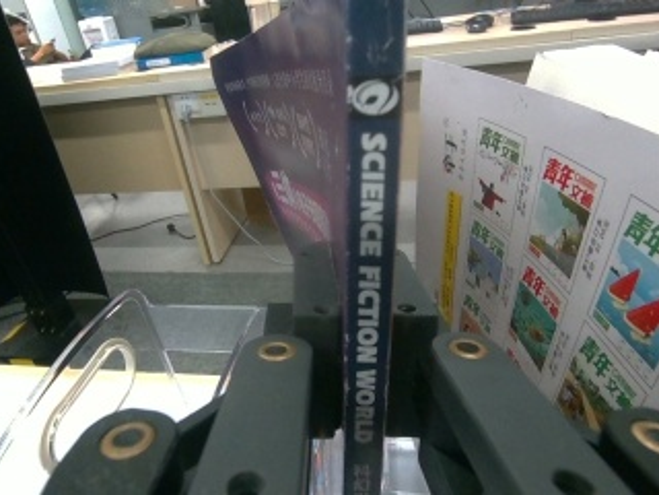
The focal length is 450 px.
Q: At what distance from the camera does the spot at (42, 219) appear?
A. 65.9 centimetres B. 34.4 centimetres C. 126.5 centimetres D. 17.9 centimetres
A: C
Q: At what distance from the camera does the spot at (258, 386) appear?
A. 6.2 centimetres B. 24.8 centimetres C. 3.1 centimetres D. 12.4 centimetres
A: A
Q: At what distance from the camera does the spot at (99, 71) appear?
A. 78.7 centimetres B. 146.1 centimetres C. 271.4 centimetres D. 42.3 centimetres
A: B
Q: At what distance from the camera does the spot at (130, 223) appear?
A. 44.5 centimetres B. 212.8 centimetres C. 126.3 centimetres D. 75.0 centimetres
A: B
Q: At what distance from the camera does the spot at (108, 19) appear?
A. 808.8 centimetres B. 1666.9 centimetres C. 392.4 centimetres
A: C
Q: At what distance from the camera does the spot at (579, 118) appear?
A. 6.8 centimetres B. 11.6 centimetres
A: B
